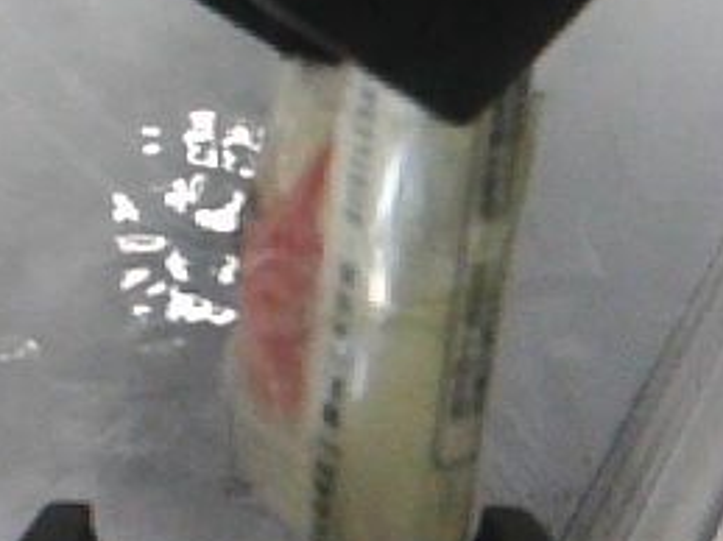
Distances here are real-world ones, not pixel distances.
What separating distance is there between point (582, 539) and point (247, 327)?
11.2 cm

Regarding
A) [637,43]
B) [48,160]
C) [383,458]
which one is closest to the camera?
[383,458]

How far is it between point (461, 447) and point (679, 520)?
128 mm

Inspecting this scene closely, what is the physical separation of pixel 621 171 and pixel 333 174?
163 millimetres

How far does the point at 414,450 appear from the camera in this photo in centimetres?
10.0

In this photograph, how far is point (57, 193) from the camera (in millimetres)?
186

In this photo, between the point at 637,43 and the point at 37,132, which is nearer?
the point at 37,132

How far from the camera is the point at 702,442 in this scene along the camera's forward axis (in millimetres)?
231

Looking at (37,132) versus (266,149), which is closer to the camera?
(266,149)

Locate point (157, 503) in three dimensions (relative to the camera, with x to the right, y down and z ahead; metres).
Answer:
(-0.027, 0.030, 0.180)

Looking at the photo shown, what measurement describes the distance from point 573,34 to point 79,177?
11.1cm

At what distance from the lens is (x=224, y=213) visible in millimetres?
200

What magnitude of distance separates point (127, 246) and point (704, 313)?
0.112 meters

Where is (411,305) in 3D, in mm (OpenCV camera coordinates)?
(3, 2, 96)

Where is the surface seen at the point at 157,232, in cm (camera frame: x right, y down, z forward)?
(-2.9, -0.5, 19.3)

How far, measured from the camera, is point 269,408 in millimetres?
111

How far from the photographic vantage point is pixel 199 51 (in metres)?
0.207

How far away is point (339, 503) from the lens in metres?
0.102

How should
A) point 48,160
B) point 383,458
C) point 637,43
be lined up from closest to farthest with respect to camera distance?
point 383,458
point 48,160
point 637,43

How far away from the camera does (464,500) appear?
0.103m

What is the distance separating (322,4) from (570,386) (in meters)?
0.153

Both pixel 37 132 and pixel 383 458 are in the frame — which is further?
pixel 37 132

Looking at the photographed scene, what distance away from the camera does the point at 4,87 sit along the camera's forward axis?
186 millimetres
